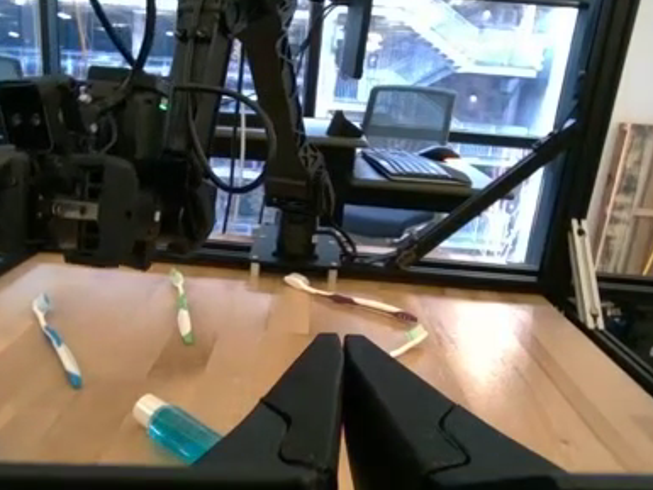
What's the range from the camera to pixel (238, 448)?
(A) 6 centimetres
(B) 1 centimetre
(C) 3 centimetres
A
How far apart are pixel (504, 83) and pixel (211, 424) in real space, point to point?
(A) 178 centimetres
(B) 675 centimetres
(C) 347 centimetres
(D) 92 centimetres
C
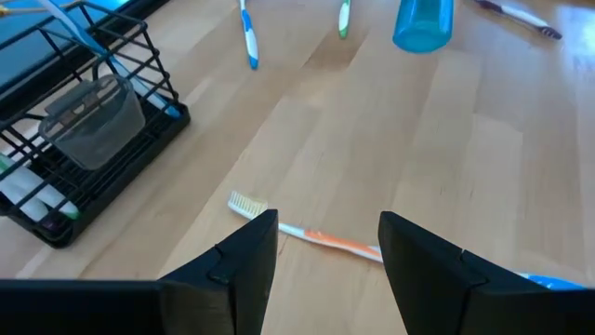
What's the range from the camera to the basket near (139, 147)?
(A) 27 centimetres
(B) 57 centimetres
A
How far apart are pixel (116, 229) and the orange toothbrush near (321, 238) in real space, point to point?
(A) 8 centimetres
(B) 16 centimetres
B
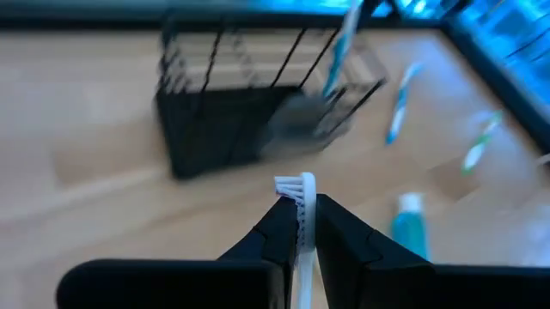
What's the range from the camera to the basket near (233, 112)?
(A) 26 centimetres
(B) 14 centimetres
A
How far apart are the white toothbrush near (298, 195) and the basket near (233, 112) in real space, point to point?
(A) 17 centimetres
(B) 11 centimetres
A
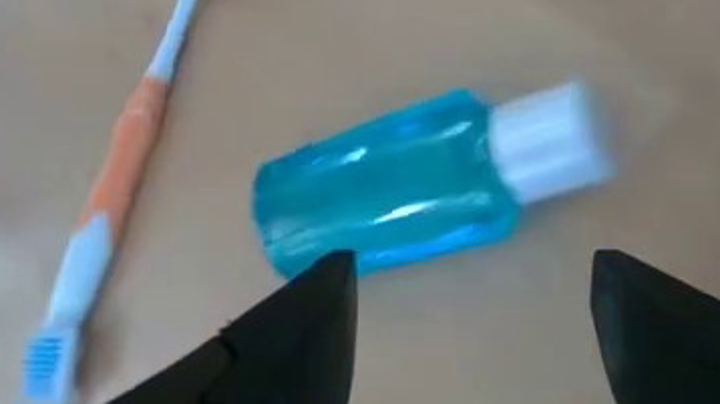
What's the range from the camera to the tube near (385, 204)?
(A) 31 centimetres
(B) 15 centimetres
(C) 22 centimetres
B
How far apart are the tube near (385, 204) and pixel (668, 308) in real space, point to point?
(A) 25 centimetres
(B) 8 centimetres
(C) 14 centimetres
(D) 5 centimetres
B
